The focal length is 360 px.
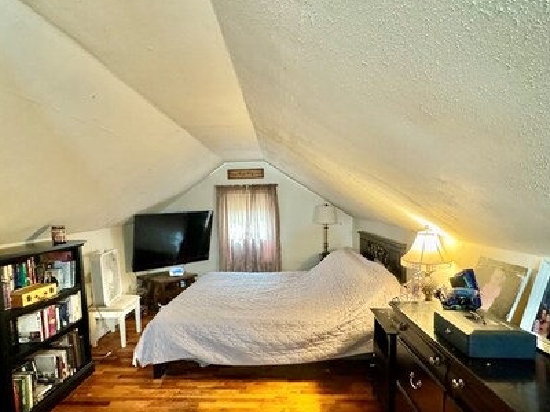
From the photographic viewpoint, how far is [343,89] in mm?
1309

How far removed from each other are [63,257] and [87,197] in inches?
22.9

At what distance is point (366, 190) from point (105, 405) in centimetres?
263

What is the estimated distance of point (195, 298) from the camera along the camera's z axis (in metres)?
3.47

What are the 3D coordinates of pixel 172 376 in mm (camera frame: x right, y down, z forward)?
(-929, 1552, 3002)

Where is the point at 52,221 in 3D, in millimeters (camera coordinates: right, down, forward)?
(-1882, 147, 2919)

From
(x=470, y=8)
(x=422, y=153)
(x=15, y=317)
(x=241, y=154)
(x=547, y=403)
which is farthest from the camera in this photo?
(x=241, y=154)

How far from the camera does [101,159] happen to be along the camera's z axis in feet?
8.60

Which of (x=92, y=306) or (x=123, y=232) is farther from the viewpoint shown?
(x=123, y=232)

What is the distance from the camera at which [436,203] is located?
1.97 m

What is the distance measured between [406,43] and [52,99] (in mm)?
1688

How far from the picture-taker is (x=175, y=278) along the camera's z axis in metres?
4.96

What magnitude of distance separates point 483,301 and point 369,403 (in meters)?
1.18

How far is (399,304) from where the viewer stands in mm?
2304

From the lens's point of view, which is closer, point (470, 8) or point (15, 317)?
point (470, 8)

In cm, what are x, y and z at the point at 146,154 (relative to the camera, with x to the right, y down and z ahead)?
(-110, -42, 303)

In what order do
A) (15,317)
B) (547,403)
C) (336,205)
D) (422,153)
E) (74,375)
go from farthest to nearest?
(336,205) > (74,375) > (15,317) > (422,153) > (547,403)

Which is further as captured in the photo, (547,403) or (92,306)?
(92,306)

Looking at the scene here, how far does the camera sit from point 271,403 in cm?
259

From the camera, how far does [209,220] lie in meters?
5.33

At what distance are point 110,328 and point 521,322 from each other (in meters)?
4.14

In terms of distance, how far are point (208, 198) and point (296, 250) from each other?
5.41ft

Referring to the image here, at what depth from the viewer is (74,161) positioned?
238cm
